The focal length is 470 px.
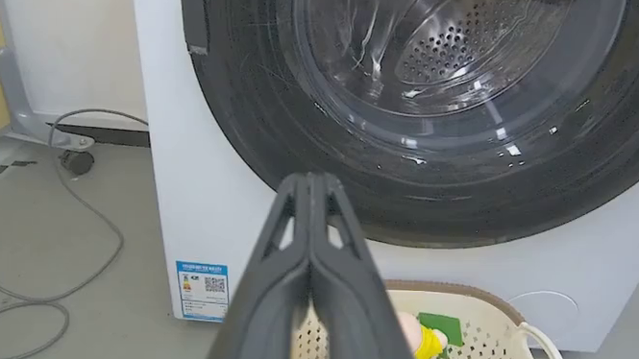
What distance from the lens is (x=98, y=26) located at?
1021 millimetres

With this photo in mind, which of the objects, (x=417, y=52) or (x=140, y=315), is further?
(x=140, y=315)

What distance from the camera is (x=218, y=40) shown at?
0.43 metres

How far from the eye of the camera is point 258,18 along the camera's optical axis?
0.43m

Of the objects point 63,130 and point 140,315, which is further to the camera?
point 63,130

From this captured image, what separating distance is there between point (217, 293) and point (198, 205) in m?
0.15

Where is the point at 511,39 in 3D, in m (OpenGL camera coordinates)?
(0.201, 0.146, -0.484)

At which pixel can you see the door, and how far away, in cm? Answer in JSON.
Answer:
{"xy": [470, 18], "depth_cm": 47.7}

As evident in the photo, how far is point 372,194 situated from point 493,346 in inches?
10.20

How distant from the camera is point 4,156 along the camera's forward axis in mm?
1091

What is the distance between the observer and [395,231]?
0.53 m

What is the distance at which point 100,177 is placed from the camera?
1.04m

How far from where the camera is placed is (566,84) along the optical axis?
1.585 ft

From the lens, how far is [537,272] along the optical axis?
0.59 meters

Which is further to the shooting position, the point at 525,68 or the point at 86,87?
the point at 86,87

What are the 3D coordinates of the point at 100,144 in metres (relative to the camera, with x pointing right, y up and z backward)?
(-0.547, 0.087, -1.170)

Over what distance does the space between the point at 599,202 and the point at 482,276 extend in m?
0.17

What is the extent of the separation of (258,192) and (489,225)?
0.26 m
